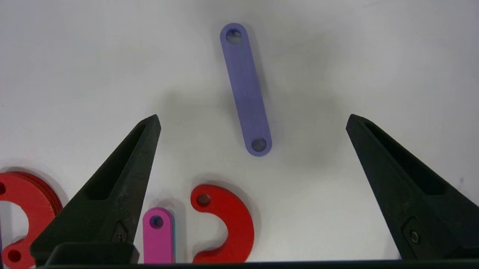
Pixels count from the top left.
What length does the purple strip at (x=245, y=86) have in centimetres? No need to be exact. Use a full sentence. The physical length of the purple strip at (x=245, y=86) comes to roughly 9 cm.
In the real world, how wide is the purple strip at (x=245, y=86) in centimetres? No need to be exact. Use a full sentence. The width of the purple strip at (x=245, y=86) is 2 cm.
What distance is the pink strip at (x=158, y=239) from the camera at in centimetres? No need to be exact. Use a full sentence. Judging by eye, the pink strip at (x=158, y=239) is 16 cm from the camera.
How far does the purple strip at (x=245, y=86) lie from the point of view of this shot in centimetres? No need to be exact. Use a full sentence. The depth of the purple strip at (x=245, y=86) is 16 cm.
